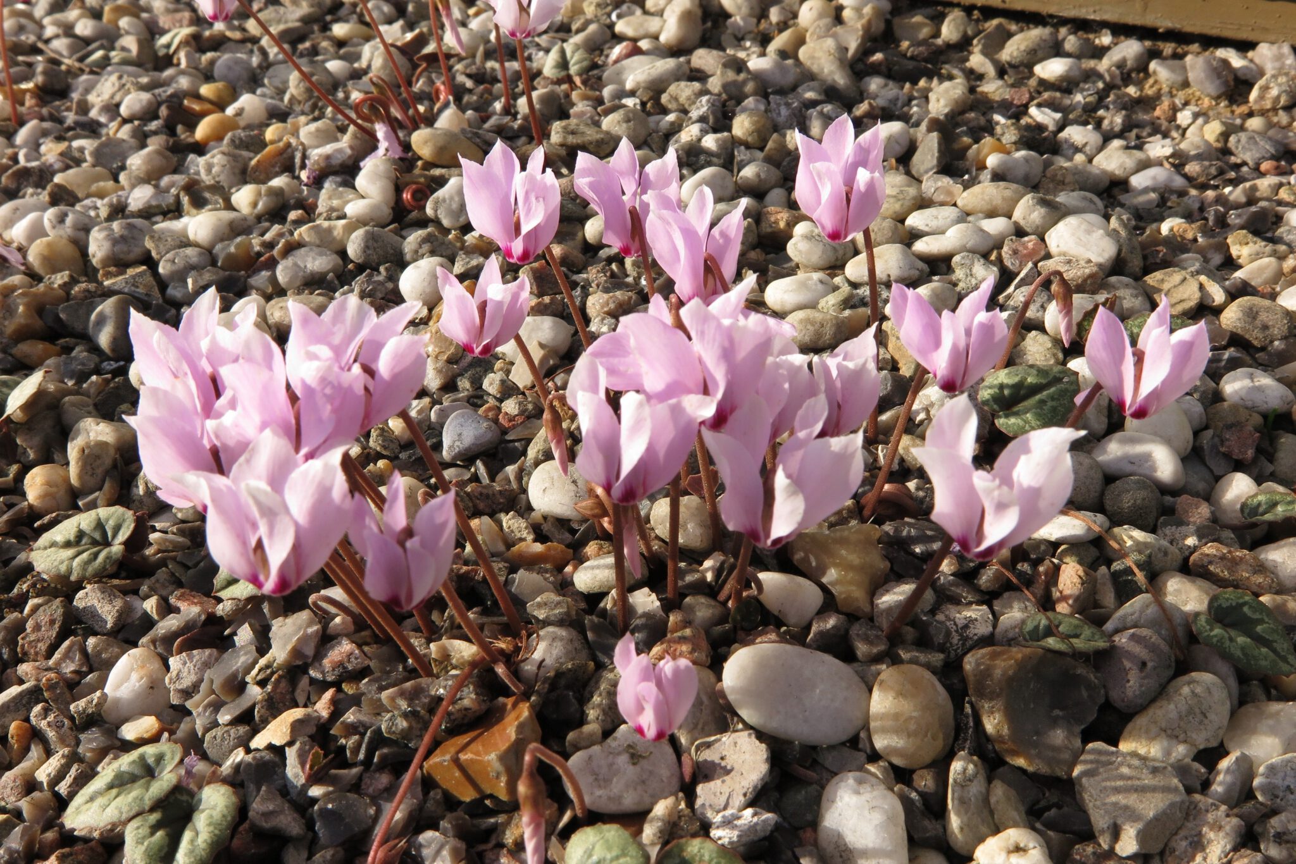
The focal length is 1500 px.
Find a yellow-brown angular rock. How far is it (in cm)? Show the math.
Position in the image: (486, 754)
Endpoints: (442, 788), (534, 715)
Size in the image = sqrt((534 - 442)^2 + (788 - 715)^2) = 117 px
Real size ≈ 2.6 cm
Depth = focal length * real size / size in the image = 1500 * 2.6 / 117 = 33.3 cm
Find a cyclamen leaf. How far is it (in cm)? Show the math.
Position in the image: (123, 792)
Endpoints: (71, 832), (180, 749)
Size in the image = sqrt((180 - 71)^2 + (832 - 749)^2) = 137 px
Real size ≈ 3.0 cm
Depth = focal length * real size / size in the image = 1500 * 3.0 / 137 = 32.8 cm
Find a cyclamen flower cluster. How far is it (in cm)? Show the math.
Position in the image: (284, 439)
Endpoints: (137, 312), (432, 589)
Size in the image = sqrt((432 - 137)^2 + (589 - 312)^2) = 405 px
Real size ≈ 7.9 cm
Depth = focal length * real size / size in the image = 1500 * 7.9 / 405 = 29.3 cm
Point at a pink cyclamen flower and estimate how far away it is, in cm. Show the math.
Position in the image: (274, 513)
Endpoints: (211, 553), (341, 470)
Size in the image = sqrt((341 - 211)^2 + (553 - 470)^2) = 154 px
Real size ≈ 2.8 cm
Depth = focal length * real size / size in the image = 1500 * 2.8 / 154 = 27.3 cm
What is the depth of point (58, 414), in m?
0.454
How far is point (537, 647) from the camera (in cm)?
35.7
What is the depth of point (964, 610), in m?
0.363
